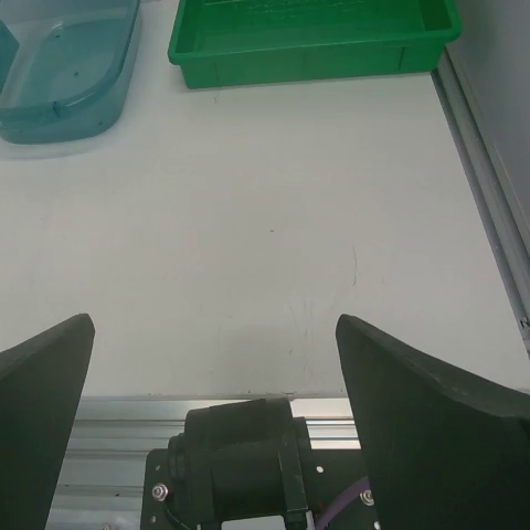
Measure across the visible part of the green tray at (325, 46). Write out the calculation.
True size: about 35.7 cm
Opposite edges: (170, 44), (444, 44)
Apparent size = 444 - 170 = 274 px
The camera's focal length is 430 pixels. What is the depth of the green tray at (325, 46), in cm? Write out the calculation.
Distance = focal length * true size / apparent size = 430 * 35.7 / 274 = 56.0 cm
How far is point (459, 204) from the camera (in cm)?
46.7
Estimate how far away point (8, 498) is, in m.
0.091
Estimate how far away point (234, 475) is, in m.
0.240
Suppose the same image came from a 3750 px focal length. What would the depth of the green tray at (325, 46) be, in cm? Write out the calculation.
Distance = focal length * true size / apparent size = 3750 * 35.7 / 274 = 488.6 cm
